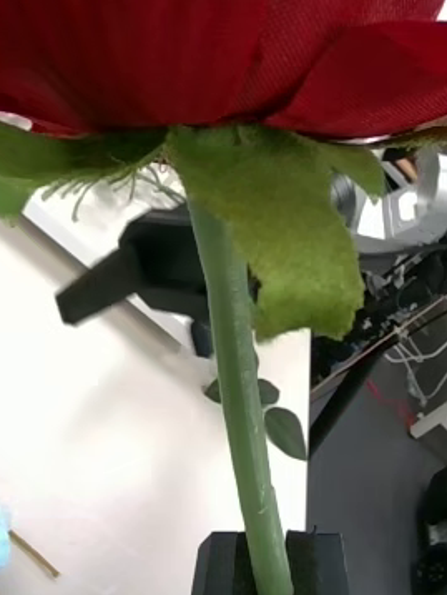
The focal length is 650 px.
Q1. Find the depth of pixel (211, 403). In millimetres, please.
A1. About 706 millimetres.

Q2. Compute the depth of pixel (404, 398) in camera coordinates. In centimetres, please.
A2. It's about 312.2 centimetres away.

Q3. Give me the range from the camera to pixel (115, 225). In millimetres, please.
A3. 769 millimetres or so.

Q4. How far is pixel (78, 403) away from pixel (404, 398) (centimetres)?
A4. I get 276.1 centimetres.

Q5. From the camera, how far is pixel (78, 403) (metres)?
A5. Depth: 0.574 metres.

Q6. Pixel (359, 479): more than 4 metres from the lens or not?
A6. Nope.

